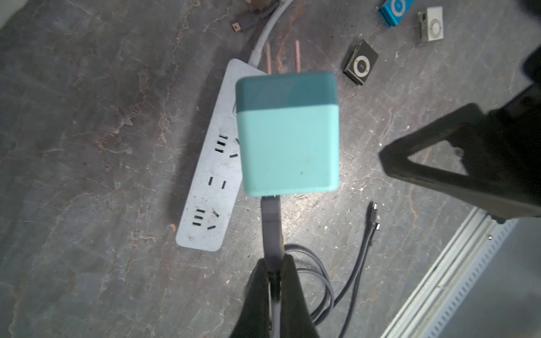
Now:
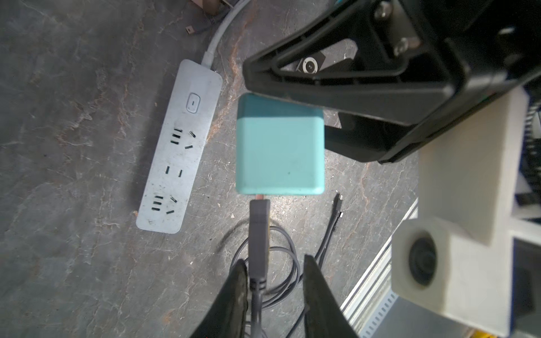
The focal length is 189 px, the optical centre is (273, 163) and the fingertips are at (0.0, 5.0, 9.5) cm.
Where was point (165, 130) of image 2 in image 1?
[209, 137]
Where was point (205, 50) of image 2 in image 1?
[252, 48]
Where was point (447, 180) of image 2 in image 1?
out of view
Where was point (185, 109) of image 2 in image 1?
[232, 114]
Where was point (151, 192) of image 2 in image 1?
[192, 205]
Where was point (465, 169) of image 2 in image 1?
out of view
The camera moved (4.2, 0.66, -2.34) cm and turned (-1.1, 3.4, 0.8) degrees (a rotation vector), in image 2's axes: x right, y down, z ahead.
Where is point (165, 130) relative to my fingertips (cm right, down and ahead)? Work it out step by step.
In image 1: (209, 137)
Lens distortion: small
Corrected for the turn = (209, 137) rotated by (1.1, -3.4, -0.8) degrees = (196, 134)
Disparity in x = 196 − 165 = 31 px
Pixels from centre = 196 − 273 = -77 px
Depth = (focal length × move right − pixels from centre × move ahead) / disparity = (189 × 4.2 − (-77) × (-2.34)) / 31 = (793.8 − 180.18) / 31 = 613.62 / 31 = 19.8 cm
Right of the camera ≈ -11.3 cm
Down from the camera ≈ -3.2 cm
Offset = (right, down, depth) − fingertips = (-11.3, -3.2, 19.8) − (0.0, 5.0, 9.5) = (-11.3, -8.2, 10.3) cm
Between the fingers? no
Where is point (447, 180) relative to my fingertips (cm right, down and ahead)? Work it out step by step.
In image 1: out of view, so can't triangulate
Depth ≈ 9.2 cm
Right of the camera = (x − centre x) × depth / focal length = (447 − 273) × 9.2 / 189 = 8.5 cm
Down from the camera = (y − centre y) × depth / focal length = (180 − 163) × 9.2 / 189 = 0.8 cm
Offset = (right, down, depth) − fingertips = (8.5, 0.8, 9.2) − (0.0, 5.0, 9.5) = (8.5, -4.2, -0.3) cm
Between the fingers? no
